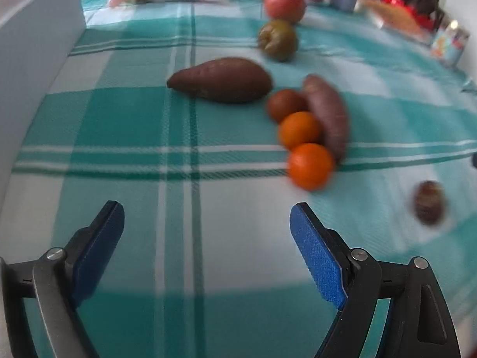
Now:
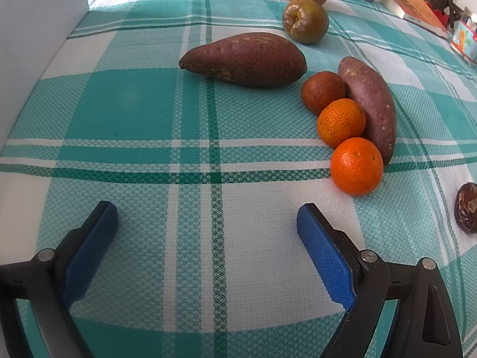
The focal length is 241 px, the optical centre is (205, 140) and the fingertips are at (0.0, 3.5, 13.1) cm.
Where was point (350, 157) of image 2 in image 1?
[303, 159]
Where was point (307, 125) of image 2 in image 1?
[271, 134]
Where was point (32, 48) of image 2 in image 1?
[40, 66]
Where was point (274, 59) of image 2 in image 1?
[242, 81]
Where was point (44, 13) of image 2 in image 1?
[48, 35]
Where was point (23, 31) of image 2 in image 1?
[33, 52]
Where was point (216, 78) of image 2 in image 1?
[196, 95]
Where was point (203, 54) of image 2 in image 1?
[186, 77]
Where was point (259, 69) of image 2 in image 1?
[230, 88]
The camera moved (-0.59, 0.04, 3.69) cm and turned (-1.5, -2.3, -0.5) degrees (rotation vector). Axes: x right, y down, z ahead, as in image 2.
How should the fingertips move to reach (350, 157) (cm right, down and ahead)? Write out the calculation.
Same point in image 1: (303, 159)
Lens distortion: too large to triangulate
Estimated depth ≈ 10.6 cm
Right of the camera ≈ 7.3 cm
Down from the camera ≈ 0.9 cm
From the fingertips = (right, down, depth) - fingertips = (7.3, 0.9, 10.6) - (0.0, 3.5, 13.1) = (7.3, -2.6, -2.5) cm
Between the fingers? no
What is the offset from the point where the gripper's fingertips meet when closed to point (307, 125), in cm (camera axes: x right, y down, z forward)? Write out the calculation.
Same point in image 1: (271, 134)
Lens distortion: too large to triangulate
Estimated depth ≈ 14.5 cm
Right of the camera ≈ 6.6 cm
Down from the camera ≈ -0.9 cm
From the fingertips = (right, down, depth) - fingertips = (6.6, -0.9, 14.5) - (0.0, 3.5, 13.1) = (6.6, -4.4, 1.4) cm
Between the fingers? no
